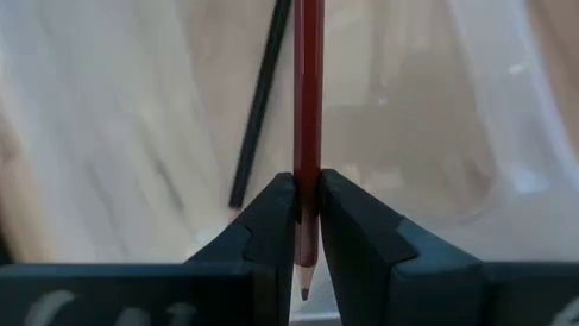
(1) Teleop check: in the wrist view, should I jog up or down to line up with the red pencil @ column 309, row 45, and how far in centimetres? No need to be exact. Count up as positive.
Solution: +4
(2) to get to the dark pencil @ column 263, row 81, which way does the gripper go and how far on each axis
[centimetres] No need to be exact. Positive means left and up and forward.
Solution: (+1, +1, +7)
